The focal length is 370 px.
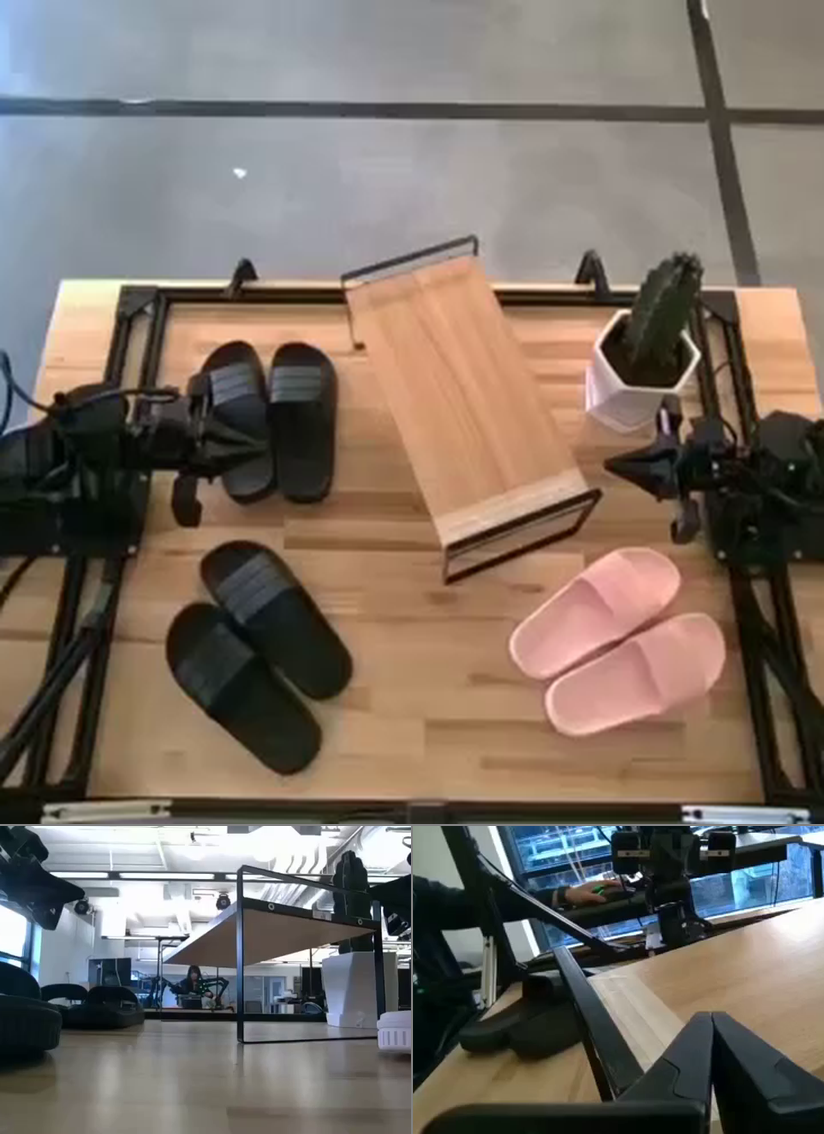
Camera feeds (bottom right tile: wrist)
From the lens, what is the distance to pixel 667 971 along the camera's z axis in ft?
0.944

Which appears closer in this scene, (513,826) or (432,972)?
(432,972)

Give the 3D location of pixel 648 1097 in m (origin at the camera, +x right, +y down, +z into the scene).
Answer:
(0.005, 0.019, 0.060)

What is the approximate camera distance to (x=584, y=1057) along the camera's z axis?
0.486 meters

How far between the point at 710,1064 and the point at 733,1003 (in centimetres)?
15.5

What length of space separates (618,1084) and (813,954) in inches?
7.69

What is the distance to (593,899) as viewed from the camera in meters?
1.137

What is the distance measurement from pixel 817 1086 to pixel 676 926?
70.2 centimetres

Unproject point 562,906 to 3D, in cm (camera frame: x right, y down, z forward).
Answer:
(-16.9, -23.1, 117.1)

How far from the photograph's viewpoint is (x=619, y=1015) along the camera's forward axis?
0.240 metres

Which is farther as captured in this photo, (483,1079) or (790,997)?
(483,1079)

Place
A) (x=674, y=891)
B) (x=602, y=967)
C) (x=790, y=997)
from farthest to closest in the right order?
1. (x=602, y=967)
2. (x=674, y=891)
3. (x=790, y=997)

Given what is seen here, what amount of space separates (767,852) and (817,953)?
0.943 meters

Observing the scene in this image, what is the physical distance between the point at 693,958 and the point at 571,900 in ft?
2.989

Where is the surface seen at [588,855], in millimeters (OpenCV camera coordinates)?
(-273, -1170, 3468)

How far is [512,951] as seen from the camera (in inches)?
33.24

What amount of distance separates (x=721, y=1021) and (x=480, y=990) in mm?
823

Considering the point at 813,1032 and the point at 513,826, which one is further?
the point at 513,826

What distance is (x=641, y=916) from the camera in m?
1.115

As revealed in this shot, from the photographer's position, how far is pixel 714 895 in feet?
9.916

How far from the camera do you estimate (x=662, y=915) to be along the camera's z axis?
0.751 meters

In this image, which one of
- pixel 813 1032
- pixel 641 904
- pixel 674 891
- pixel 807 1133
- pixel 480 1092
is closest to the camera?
pixel 807 1133

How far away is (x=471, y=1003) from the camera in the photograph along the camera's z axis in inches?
33.20
